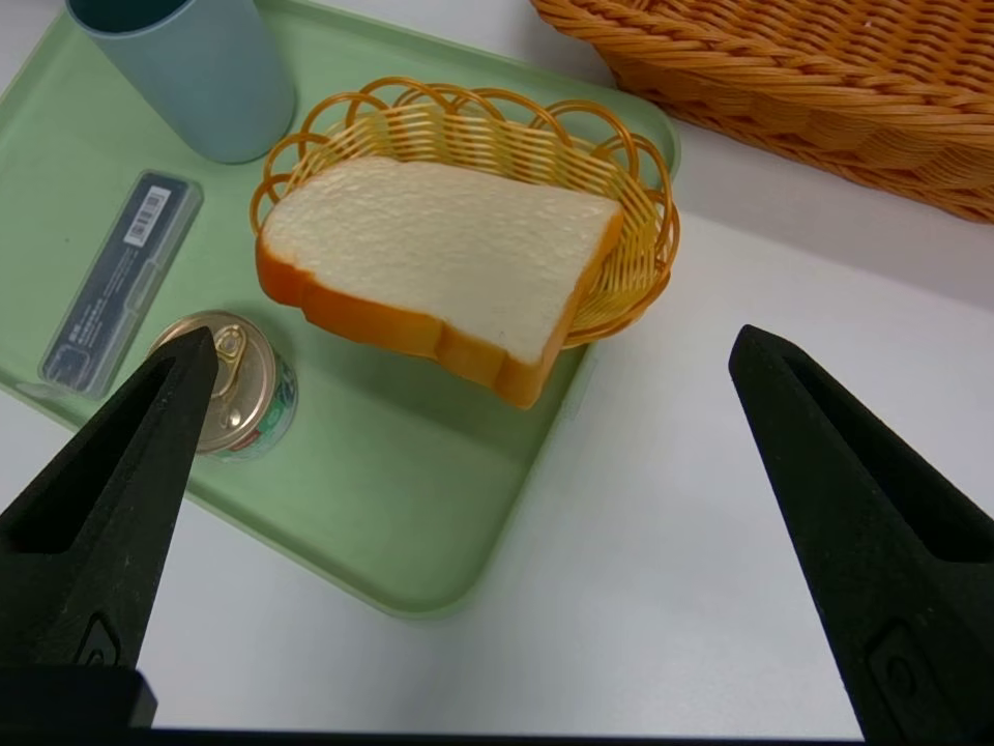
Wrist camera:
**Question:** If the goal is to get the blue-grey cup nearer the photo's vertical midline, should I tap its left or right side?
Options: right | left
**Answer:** left

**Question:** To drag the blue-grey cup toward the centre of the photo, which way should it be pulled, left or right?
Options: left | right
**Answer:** right

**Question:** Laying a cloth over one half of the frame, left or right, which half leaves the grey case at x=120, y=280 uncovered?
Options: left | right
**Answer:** right

